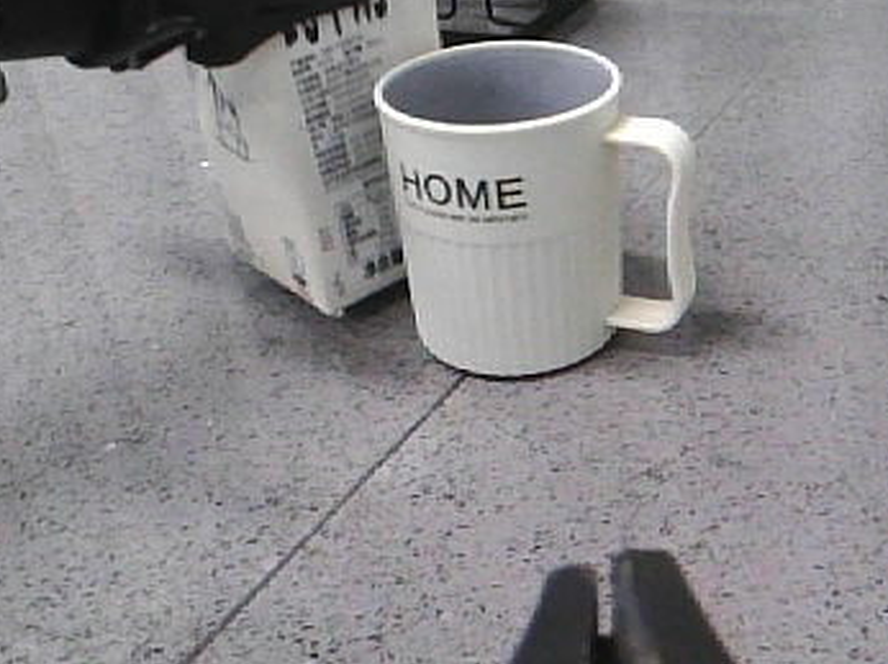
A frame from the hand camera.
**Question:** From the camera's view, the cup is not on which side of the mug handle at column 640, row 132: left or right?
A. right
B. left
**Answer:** A.

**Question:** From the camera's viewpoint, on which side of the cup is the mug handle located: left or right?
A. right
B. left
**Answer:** A.

